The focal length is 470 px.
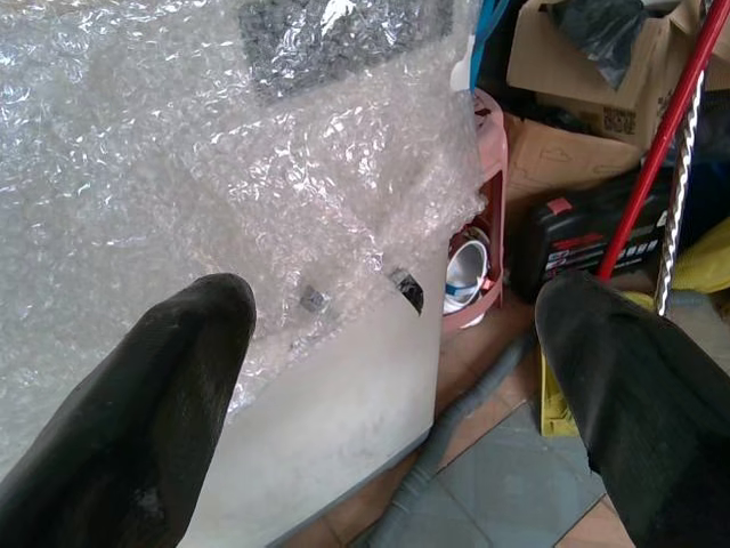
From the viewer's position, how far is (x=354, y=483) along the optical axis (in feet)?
2.66

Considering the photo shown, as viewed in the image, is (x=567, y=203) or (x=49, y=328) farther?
(x=567, y=203)

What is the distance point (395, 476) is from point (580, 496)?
328mm

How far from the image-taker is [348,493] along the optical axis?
82.3 cm

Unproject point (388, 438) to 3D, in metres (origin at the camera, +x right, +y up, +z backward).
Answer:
(0.036, -0.278, -0.762)

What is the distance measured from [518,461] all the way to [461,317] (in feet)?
0.93

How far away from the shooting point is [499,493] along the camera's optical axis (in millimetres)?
813

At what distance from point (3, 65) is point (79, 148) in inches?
1.56

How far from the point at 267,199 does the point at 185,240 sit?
53 millimetres

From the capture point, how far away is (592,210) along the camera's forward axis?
88.3cm

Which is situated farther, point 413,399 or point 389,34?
point 413,399

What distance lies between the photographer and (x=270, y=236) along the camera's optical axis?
0.961ft

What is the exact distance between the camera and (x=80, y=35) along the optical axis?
191 millimetres

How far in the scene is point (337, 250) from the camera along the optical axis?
1.076ft

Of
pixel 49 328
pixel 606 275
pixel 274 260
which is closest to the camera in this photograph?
pixel 49 328

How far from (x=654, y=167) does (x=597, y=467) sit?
2.567 feet

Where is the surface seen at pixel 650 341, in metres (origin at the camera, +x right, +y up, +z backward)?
(0.043, -0.011, -0.069)

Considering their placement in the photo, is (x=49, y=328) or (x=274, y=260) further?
(x=274, y=260)

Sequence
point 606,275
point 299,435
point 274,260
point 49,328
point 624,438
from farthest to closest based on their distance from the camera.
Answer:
point 606,275 → point 299,435 → point 274,260 → point 49,328 → point 624,438

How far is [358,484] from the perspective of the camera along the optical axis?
0.82 meters

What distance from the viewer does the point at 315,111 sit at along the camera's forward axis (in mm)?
269

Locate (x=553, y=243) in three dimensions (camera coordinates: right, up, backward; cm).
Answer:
(36.6, 5.4, -89.6)

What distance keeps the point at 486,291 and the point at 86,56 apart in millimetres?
835
